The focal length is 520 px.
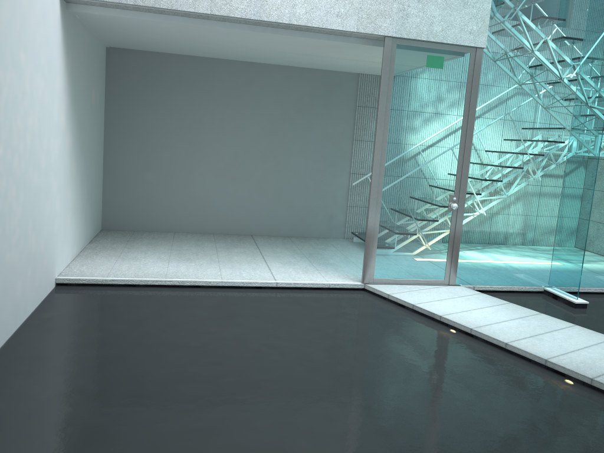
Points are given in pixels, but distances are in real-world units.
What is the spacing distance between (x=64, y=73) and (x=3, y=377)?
2.33 metres

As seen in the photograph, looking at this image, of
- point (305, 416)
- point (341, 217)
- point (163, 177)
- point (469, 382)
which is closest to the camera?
point (305, 416)

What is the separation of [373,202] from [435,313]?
104cm

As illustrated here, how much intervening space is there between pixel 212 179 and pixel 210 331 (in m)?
3.00

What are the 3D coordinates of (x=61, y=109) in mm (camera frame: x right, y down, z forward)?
(-1782, -732, 3867)

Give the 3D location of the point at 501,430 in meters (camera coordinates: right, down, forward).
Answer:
(0.91, 1.01, 2.38)

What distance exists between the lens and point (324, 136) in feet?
20.4

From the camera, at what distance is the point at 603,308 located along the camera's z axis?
4496 millimetres

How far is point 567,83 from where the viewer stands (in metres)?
4.57

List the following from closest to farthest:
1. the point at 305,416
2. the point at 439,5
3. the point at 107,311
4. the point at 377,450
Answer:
the point at 377,450 → the point at 305,416 → the point at 107,311 → the point at 439,5

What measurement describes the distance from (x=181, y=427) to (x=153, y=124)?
13.9 ft

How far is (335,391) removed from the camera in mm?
2625

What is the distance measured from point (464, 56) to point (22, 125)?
3349 millimetres

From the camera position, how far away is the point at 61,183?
399cm

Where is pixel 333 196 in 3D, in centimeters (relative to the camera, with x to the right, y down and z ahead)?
(38, -15, 637)

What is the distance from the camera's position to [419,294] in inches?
168

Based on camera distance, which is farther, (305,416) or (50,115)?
(50,115)

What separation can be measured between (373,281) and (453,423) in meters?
2.10

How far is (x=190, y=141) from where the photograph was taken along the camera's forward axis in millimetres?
5935

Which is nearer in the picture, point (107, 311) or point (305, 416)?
point (305, 416)

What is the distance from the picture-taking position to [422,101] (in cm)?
434

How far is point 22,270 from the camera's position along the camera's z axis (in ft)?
10.3

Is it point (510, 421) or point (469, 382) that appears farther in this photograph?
point (469, 382)
